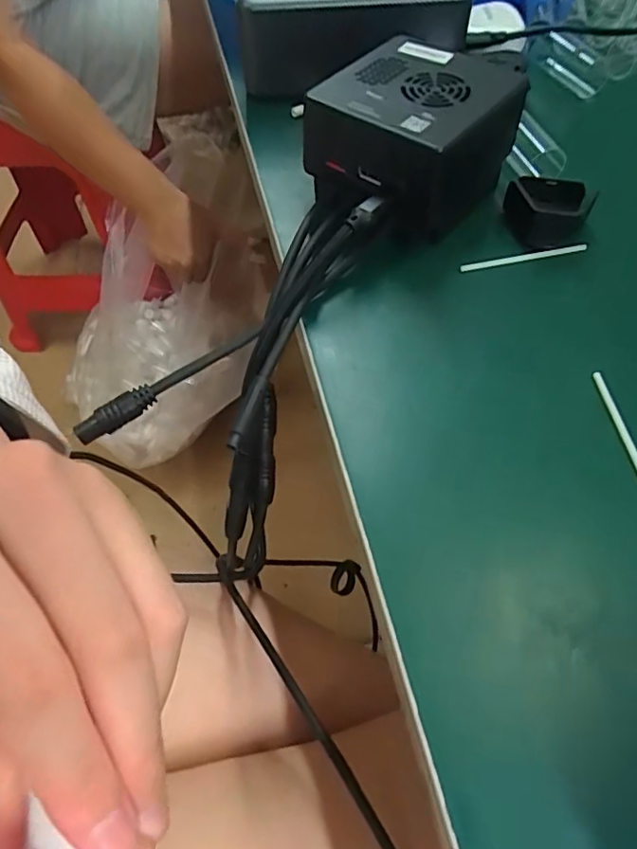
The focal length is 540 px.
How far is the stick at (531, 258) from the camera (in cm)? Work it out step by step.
Edge pixels: (459, 270), (587, 247)
Physical size ≈ 5.9 cm
Apparent size = √((587 − 459)² + (270 − 247)²) = 130 px
Distance from the camera = focal length × physical size ÷ apparent size = 540 × 5.9 ÷ 130 = 24.5 cm
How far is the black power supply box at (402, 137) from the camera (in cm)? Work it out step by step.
Edge pixels: (303, 134), (516, 134)
Physical size ≈ 10.1 cm
Apparent size = 516 − 303 = 213 px
Distance from the camera = focal length × physical size ÷ apparent size = 540 × 10.1 ÷ 213 = 25.6 cm
